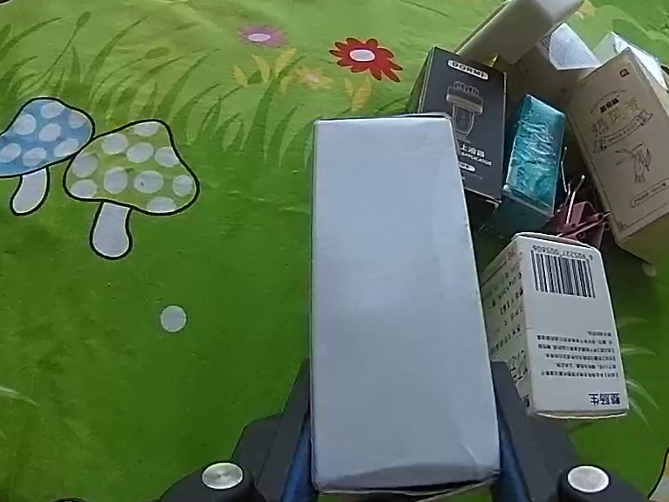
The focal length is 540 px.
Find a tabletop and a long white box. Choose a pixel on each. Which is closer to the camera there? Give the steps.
Tabletop: at (62, 119), depth ≈ 20.2 cm
Long white box: at (398, 302), depth ≈ 10.6 cm
Depths: 10.6 < 20.2
Closer to the camera: long white box
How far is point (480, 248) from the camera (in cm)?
23.4
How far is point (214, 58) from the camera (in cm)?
24.8
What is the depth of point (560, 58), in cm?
27.2
